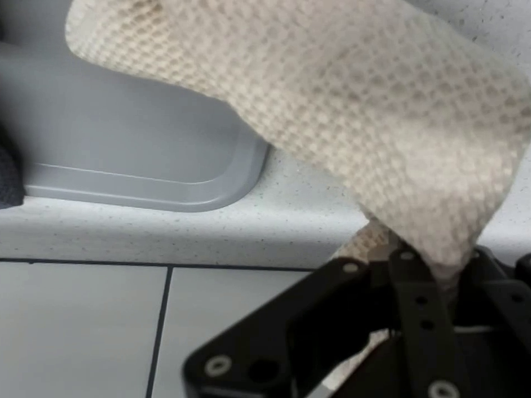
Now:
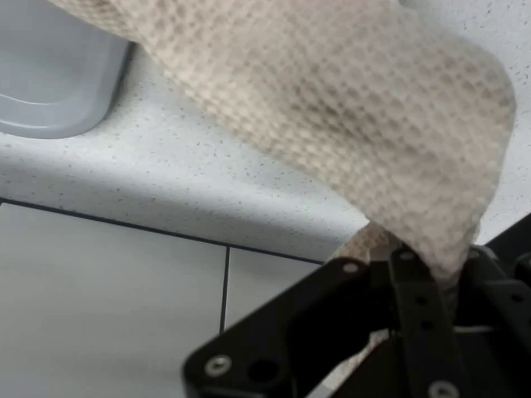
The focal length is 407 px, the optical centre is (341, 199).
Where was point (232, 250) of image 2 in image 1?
hidden
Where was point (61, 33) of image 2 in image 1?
[219, 123]
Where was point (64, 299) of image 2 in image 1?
hidden
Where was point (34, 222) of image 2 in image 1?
[200, 279]
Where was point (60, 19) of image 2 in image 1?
[219, 113]
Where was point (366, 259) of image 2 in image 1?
on the gripper
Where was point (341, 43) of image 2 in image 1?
moved
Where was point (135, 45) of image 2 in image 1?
hidden
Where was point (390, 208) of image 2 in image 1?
moved
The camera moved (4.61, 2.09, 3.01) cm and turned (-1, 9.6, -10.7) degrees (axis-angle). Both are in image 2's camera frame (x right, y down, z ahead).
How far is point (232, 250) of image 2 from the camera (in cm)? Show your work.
In image 1: hidden, so can't triangulate
Depth by eye ≈ 43.5 cm
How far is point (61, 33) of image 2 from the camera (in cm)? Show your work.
In image 1: (219, 123)
Lens distortion: small
With the camera's turn undone = (219, 123) rotated by (1, -9.6, 10.7) degrees = (158, 81)
Disparity in x = 158 - 61 = 97 px
Pixels from centre = 158 - 341 = -183 px
Depth = (focal length · move right - pixels from centre · move ahead) / disparity = (407 · 4.61 - (-183) · 3.01) / 97 = (1876.27 - (-550.83)) / 97 = 2427.1 / 97 = 25.0 cm
